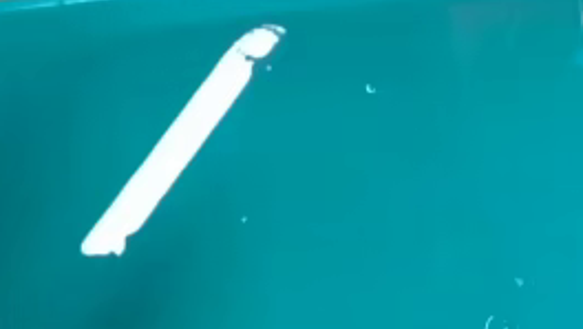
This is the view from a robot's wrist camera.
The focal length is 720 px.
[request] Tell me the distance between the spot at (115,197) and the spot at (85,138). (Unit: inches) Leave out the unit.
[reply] 1.0
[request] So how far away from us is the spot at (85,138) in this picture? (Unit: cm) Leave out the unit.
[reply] 26.8
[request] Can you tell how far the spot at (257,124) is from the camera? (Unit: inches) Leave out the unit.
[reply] 11.4
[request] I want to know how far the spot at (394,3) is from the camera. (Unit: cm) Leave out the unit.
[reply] 31.2
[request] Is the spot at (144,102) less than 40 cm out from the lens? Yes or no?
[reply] yes
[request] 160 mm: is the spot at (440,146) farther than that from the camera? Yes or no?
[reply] yes
